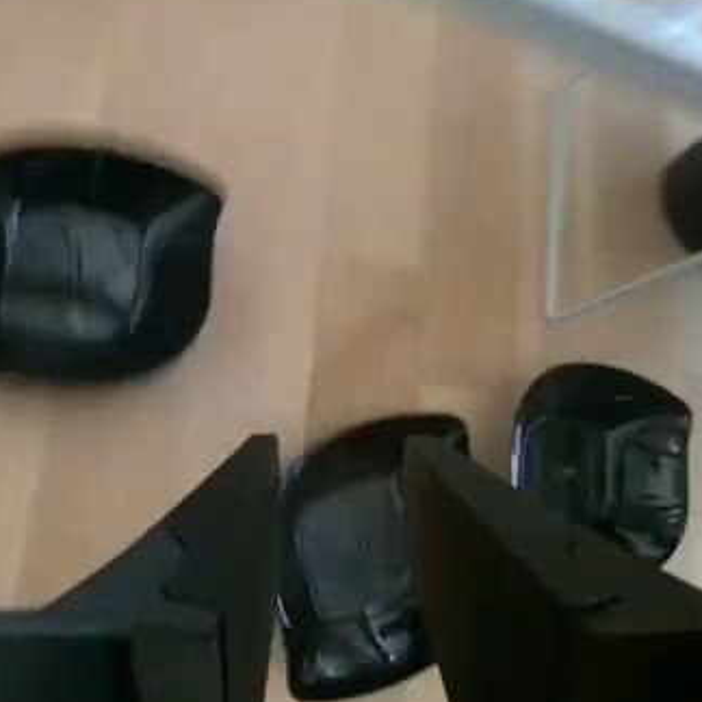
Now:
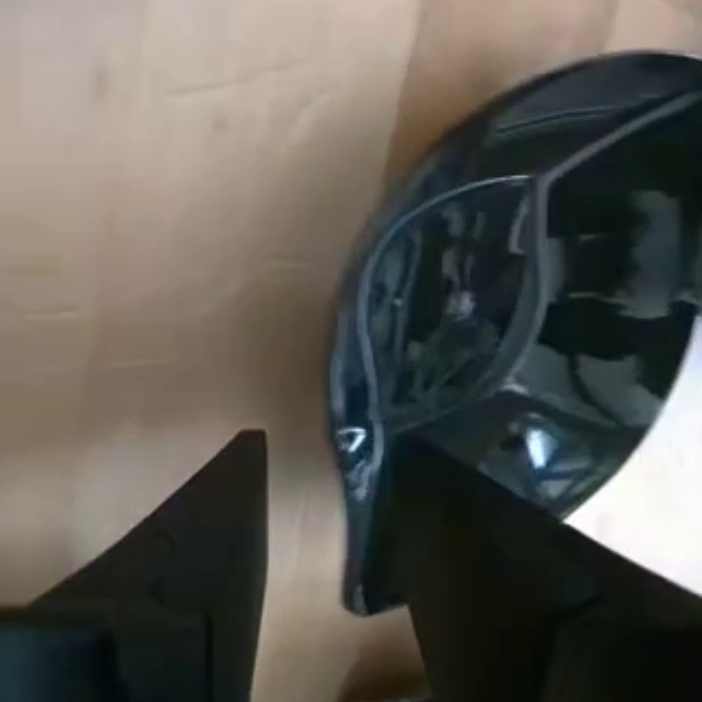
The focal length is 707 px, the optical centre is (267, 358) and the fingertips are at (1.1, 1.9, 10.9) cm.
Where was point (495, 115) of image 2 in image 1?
[332, 451]
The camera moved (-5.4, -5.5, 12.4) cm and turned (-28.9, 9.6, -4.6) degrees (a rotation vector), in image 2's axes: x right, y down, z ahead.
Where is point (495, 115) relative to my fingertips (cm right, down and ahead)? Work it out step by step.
In image 1: (332, 451)
Lens distortion: small
Without the rotation = (332, 451) rotated by (28.9, -9.6, 4.6) degrees = (218, 81)
Parallax in x = 218 - 495 = -277 px
Pixels from centre = 218 - 267 = -49 px
Depth = (focal length × move right - pixels from centre × move ahead) / parallax = (707 × (-5.4) - (-49) × 12.4) / (-277) = (-3817.8 - (-607.6)) / (-277) = -3210.2 / (-277) = 11.6 cm
Right of the camera = (x - centre x) × depth / focal length = (495 - 267) × 11.6 / 707 = 3.7 cm
Down from the camera = (y - centre y) × depth / focal length = (115 - 358) × 11.6 / 707 = -4.0 cm
From the fingertips = (right, down, depth) - fingertips = (3.7, -4.0, 11.6) - (1.1, 1.9, 10.9) = (2.6, -5.9, 0.7) cm
Would the fingertips close on that exact spot? no
